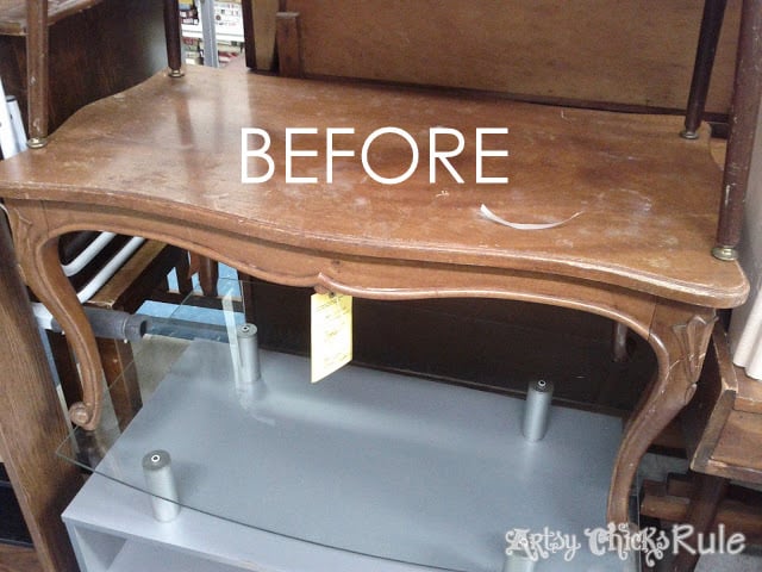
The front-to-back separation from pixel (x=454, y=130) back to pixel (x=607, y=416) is 23 centimeters.
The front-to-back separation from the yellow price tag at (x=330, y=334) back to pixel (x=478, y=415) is 25 centimeters.
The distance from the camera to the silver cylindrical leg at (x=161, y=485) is 152 centimeters.
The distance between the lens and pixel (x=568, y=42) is 156 centimeters.
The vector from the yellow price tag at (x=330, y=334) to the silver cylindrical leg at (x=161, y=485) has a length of 33 centimeters.
